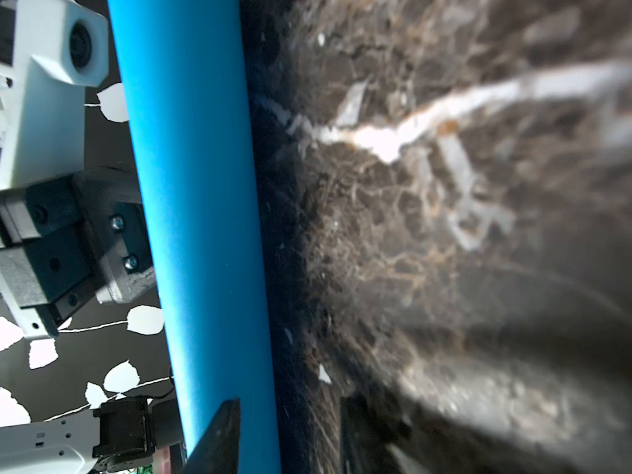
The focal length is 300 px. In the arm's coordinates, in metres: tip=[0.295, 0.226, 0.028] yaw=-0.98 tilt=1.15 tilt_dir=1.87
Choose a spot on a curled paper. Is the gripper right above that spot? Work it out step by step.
Curled paper: pixel (194, 196)
Where the gripper would land: (338, 392)
Gap right in the picture ≈ -0.021 m
Gap up in the picture ≈ 0.061 m
Picture right, in the arm's axes = (cos(yaw), sin(yaw)) = (cos(-0.98), sin(-0.98)) = (0.557, -0.830)
Picture up, in the arm's axes = (-sin(yaw), cos(yaw)) = (0.830, 0.557)
Move = gap right · picture right + gap up · picture up = -0.021 · (0.557, -0.830) + 0.061 · (0.830, 0.557) = (0.039, 0.051) m
Target = tip + move = (0.295, 0.226) + (0.039, 0.051) = (0.334, 0.277) m
Distance to move = √(0.039² + 0.051²) = 0.064 m
Lined up (within 0.02 m)? 0.064 ≥ 0.02, so no
